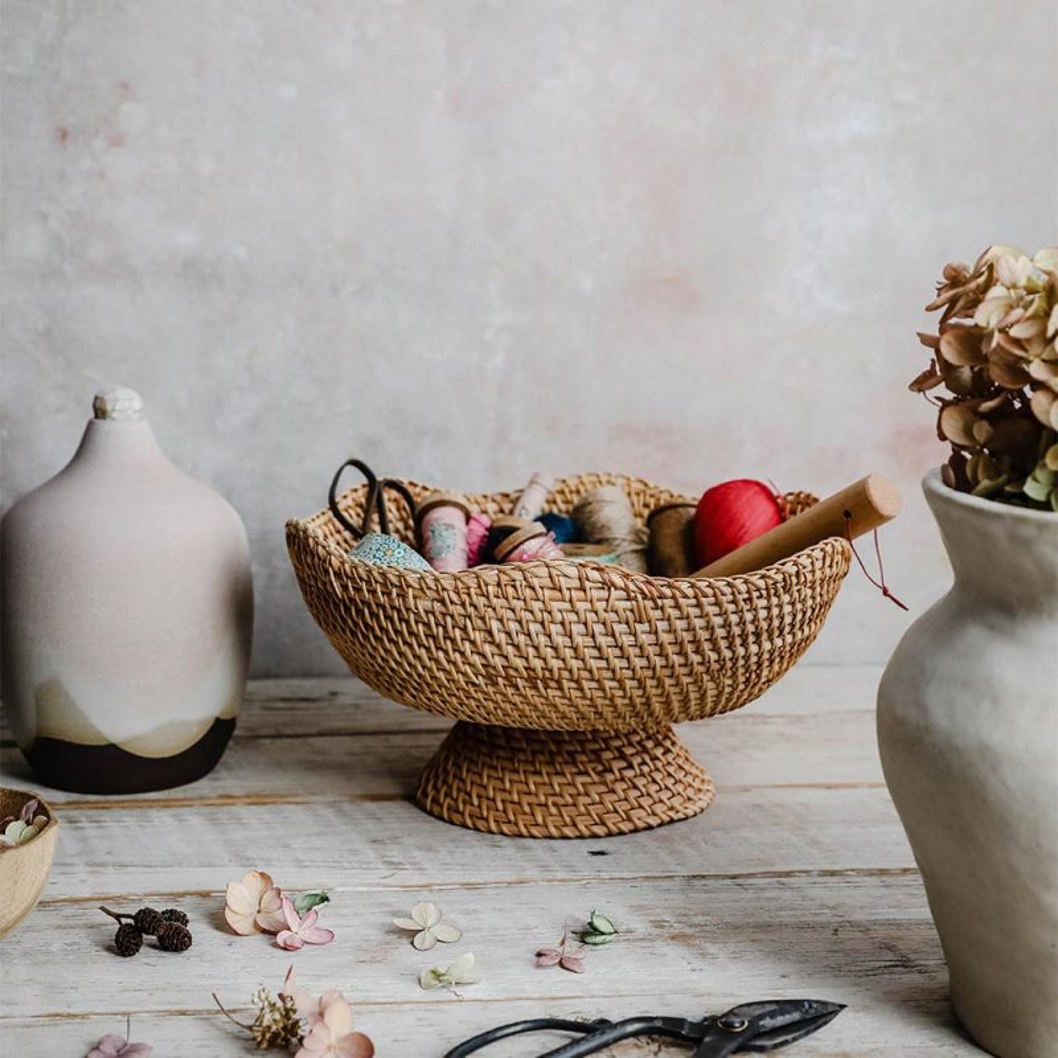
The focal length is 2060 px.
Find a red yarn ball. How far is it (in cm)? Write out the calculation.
Location: (733, 517)
Edge pixels: (694, 545), (773, 489)
Apparent size = sqrt((773 - 694)^2 + (545 - 489)^2) = 97 px
True size ≈ 5.2 cm
Distance from the camera = focal length * true size / apparent size = 2060 * 5.2 / 97 = 110.4 cm
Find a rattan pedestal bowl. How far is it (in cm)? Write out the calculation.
Location: (561, 664)
Edge pixels: (335, 648), (779, 676)
Apparent size = sqrt((779 - 335)^2 + (676 - 648)^2) = 445 px
True size ≈ 21.7 cm
Distance from the camera = focal length * true size / apparent size = 2060 * 21.7 / 445 = 100.5 cm
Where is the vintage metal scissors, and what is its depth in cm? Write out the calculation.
Location: (370, 500)
Edge pixels: (327, 495), (417, 507)
Apparent size = sqrt((417 - 327)^2 + (507 - 495)^2) = 91 px
True size ≈ 5.1 cm
Distance from the camera = focal length * true size / apparent size = 2060 * 5.1 / 91 = 115.5 cm
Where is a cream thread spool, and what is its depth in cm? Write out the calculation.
Location: (612, 525)
Edge pixels: (587, 493), (646, 571)
Apparent size = sqrt((646 - 587)^2 + (571 - 493)^2) = 98 px
True size ≈ 5.5 cm
Distance from the camera = focal length * true size / apparent size = 2060 * 5.5 / 98 = 115.6 cm
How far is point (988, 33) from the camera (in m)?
1.305
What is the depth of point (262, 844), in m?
1.033
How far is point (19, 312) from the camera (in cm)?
124.2
